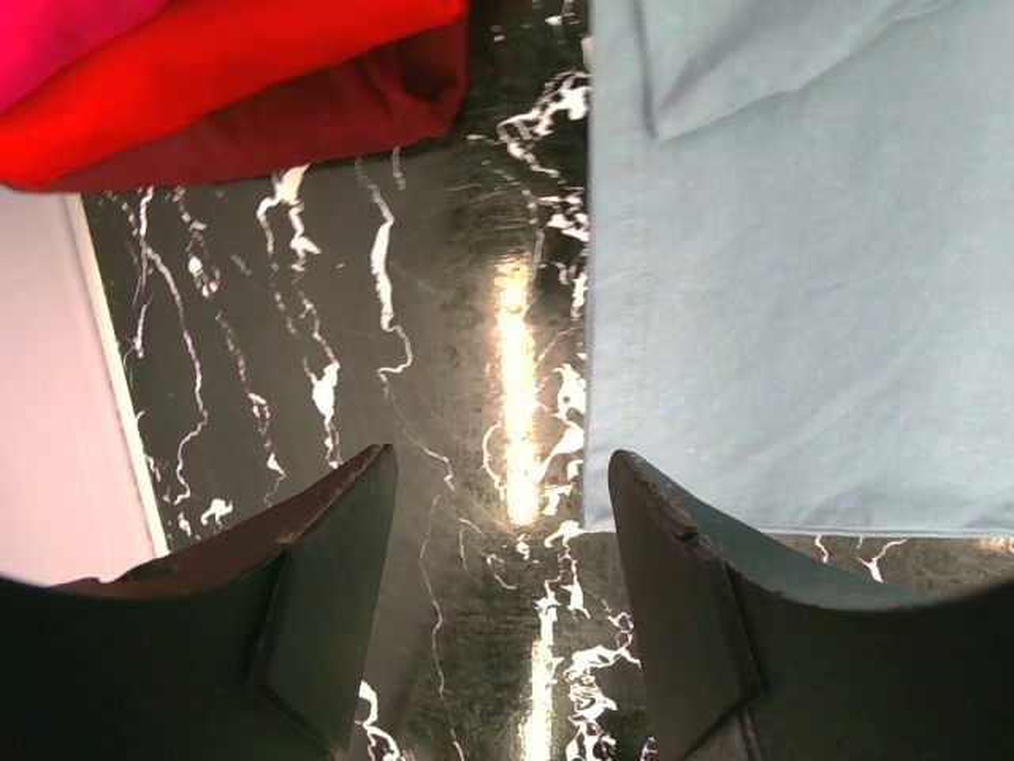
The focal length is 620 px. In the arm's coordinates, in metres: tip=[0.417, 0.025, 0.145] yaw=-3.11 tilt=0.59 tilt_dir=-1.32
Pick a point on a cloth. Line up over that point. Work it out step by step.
Cloth: at (800, 324)
Where the gripper would land: (550, 344)
Error right in the image ≈ 0.104 m
Error up in the image ≈ 0.014 m
Image right, in the arm's axes = (cos(yaw), sin(yaw)) = (cos(-3.11), sin(-3.11)) = (-1.000, -0.032)
Image up, in the arm's axes = (-sin(yaw), cos(yaw)) = (0.032, -1.000)
Move = error right · image right + error up · image up = 0.104 · (-1.000, -0.032) + 0.014 · (0.032, -1.000) = (-0.104, -0.017) m
Goal = tip + move = (0.417, 0.025) + (-0.104, -0.017) = (0.313, 0.008) m
Length of the move = √((-0.104)² + (-0.017)²) = 0.105 m
Lined up before the move (within 0.02 m)? 0.105 ≥ 0.02, so no
